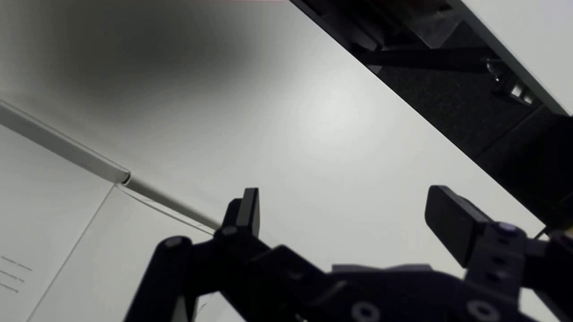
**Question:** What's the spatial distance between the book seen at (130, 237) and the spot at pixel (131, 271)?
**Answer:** 5.0 cm.

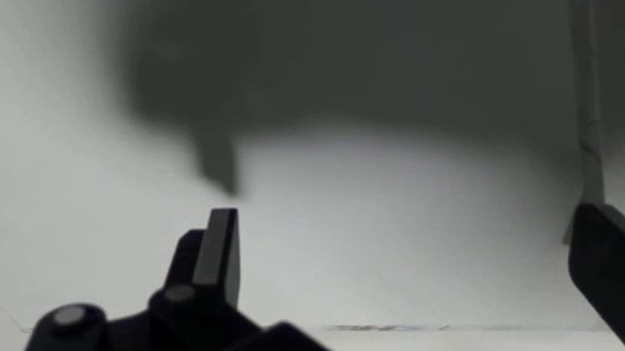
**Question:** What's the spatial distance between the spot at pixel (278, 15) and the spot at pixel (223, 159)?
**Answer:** 5.0 cm.

